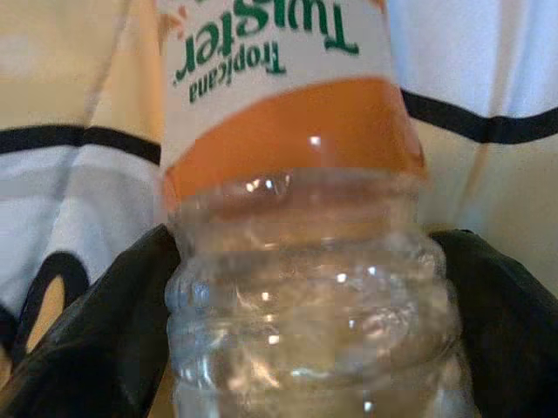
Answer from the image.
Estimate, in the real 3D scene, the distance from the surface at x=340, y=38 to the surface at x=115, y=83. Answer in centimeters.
6.3
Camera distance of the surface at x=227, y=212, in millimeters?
68
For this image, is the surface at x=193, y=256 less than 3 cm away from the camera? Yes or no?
No
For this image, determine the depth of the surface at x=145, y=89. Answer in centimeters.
9.5
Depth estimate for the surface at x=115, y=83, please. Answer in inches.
3.8
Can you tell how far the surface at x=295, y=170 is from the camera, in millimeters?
65
